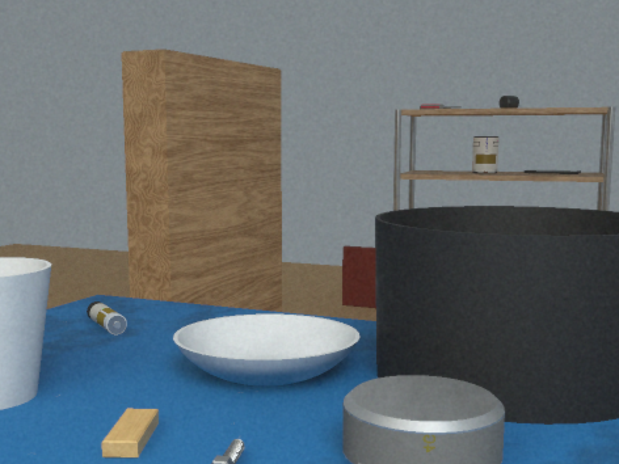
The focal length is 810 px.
camera depth of the block near 130,434 (inches) = 17.3
distance from camera to the spot at 331,403 (inches) = 20.6
the can near 424,431 observed depth (inches) = 15.3
the battery near 106,317 camera range (inches) = 27.6
the spot at 454,404 distance to camera (inches) = 16.4
sensor-to-spot at 126,437 distance (inches) = 17.1
camera-to-spot at 383,359 distance (inches) = 22.0
